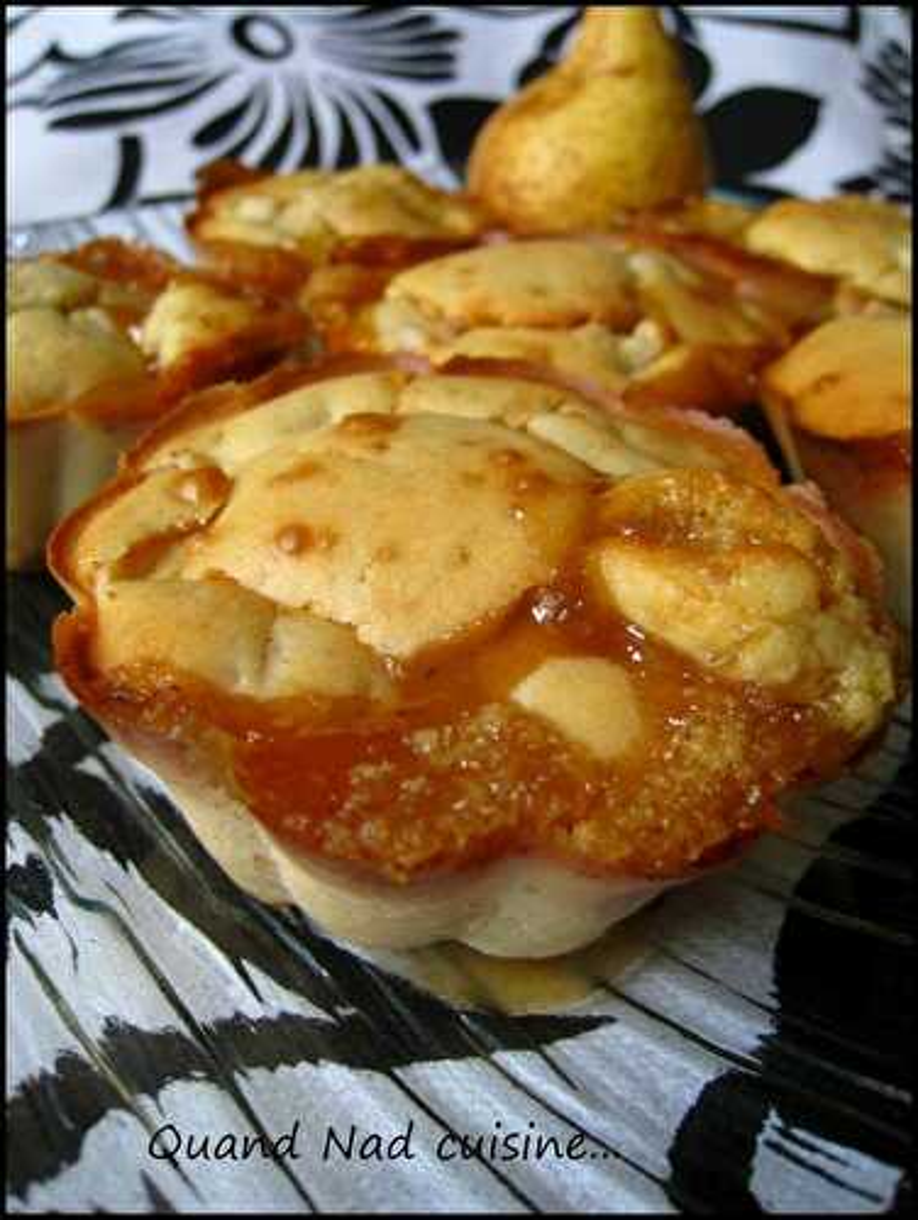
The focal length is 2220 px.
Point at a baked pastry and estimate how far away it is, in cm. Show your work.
Pixel: (467, 645)
Endpoints: (64, 616), (892, 689)
Apparent span = √((892 - 64)² + (689 - 616)²) = 831 px
Real span ≈ 8.2 cm
Depth = focal length × real span / apparent span = 2220 × 8.2 / 831 = 21.9 cm
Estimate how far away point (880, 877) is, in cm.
24.6
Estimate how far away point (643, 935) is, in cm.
23.7
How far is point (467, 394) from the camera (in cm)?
25.4
